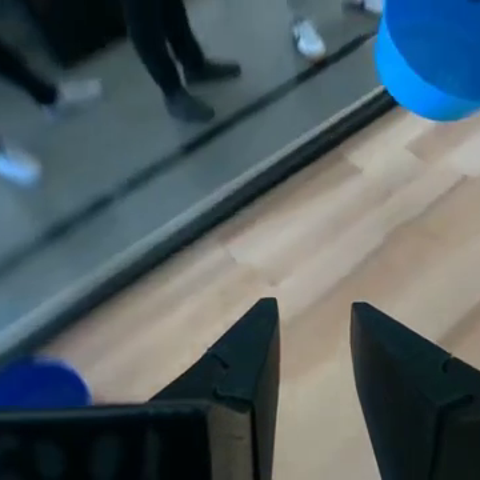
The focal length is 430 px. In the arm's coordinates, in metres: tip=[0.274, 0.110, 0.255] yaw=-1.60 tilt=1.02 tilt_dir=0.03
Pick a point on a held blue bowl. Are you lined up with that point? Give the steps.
Held blue bowl: pixel (456, 54)
Spot straight below the gripper: below the image
Error right in the image ≈ 0.116 m
Error up in the image ≈ 0.265 m
Image right, in the arm's axes = (cos(yaw), sin(yaw)) = (cos(-1.60), sin(-1.60)) = (-0.029, -1.000)
Image up, in the arm's axes = (-sin(yaw), cos(yaw)) = (1.000, -0.029)
Move = error right * image right + error up * image up = 0.116 * (-0.029, -1.000) + 0.265 * (1.000, -0.029) = (0.262, -0.124) m
Goal = tip + move = (0.274, 0.110) + (0.262, -0.124) = (0.536, -0.014) m
Length of the move = sqrt(0.262^2 + (-0.124)^2) = 0.290 m
Lined up (within 0.02 m)? 0.290 >= 0.02, so no
